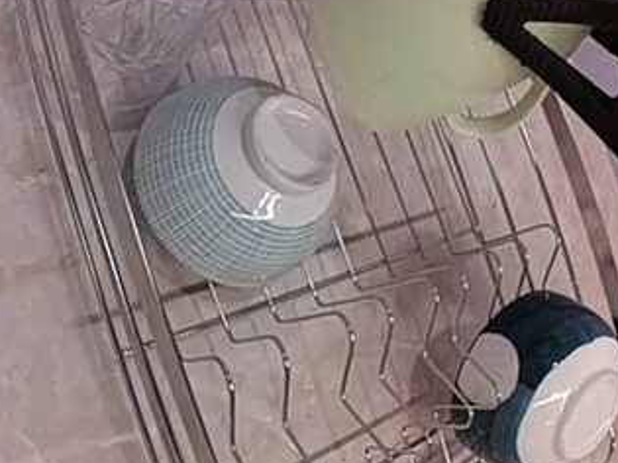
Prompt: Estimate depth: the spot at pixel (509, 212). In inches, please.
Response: Its depth is about 21.6 in.

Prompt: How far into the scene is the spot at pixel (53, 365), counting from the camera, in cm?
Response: The spot at pixel (53, 365) sits about 30.7 cm away.

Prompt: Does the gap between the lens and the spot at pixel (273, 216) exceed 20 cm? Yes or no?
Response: Yes.

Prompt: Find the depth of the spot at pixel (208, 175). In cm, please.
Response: It's 30.8 cm away.

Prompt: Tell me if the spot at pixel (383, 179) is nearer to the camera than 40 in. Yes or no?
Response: Yes.

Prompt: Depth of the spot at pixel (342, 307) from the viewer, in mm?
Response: It's 419 mm away.

